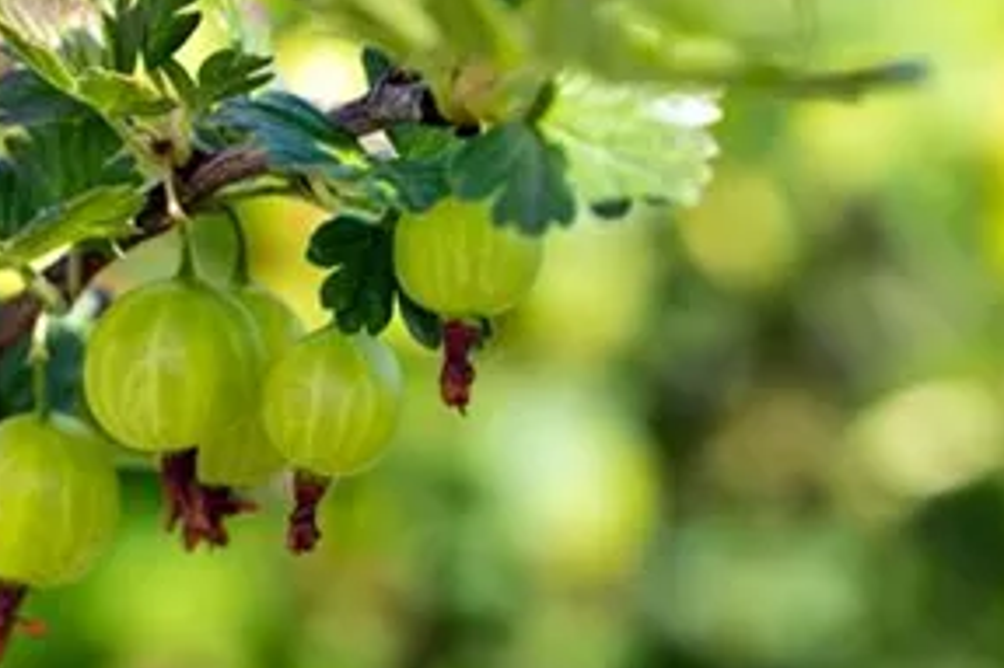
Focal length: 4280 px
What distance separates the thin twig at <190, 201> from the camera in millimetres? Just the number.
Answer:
376
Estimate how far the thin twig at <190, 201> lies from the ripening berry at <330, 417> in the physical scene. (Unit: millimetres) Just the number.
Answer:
24
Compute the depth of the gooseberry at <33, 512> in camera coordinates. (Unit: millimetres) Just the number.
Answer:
384
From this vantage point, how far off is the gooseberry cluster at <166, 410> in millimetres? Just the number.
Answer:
373
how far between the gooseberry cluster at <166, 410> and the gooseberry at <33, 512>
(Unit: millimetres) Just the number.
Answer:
19
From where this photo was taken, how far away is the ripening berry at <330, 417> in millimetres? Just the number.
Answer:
367
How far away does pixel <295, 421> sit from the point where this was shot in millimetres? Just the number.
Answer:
369
